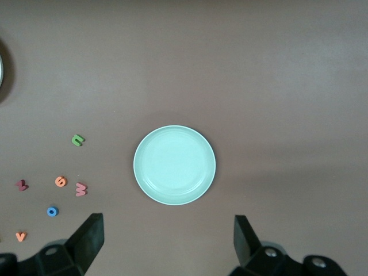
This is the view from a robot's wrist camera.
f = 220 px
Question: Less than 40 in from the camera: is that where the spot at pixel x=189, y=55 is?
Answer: yes

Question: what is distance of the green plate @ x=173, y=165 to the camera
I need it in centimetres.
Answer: 55.8 cm

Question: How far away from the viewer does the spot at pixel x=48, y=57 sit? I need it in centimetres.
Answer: 53.1 cm

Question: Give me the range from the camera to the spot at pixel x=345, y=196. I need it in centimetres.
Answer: 56.7 cm

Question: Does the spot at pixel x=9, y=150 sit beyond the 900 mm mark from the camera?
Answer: no

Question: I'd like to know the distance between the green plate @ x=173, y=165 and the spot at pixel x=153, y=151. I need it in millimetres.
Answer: 61 mm

